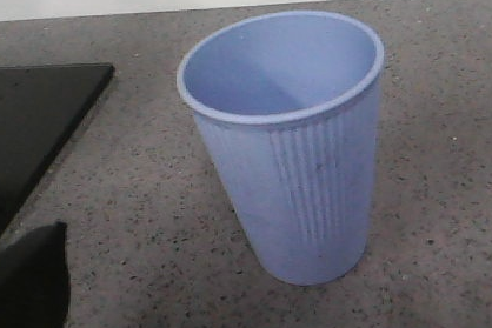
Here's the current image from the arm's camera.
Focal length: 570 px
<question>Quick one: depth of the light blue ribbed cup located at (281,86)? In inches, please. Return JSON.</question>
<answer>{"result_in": 10.7}</answer>
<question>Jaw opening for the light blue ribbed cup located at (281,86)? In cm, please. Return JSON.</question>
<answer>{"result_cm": 6.9}</answer>
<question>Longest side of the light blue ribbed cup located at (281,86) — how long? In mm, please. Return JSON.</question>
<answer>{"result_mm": 116}</answer>
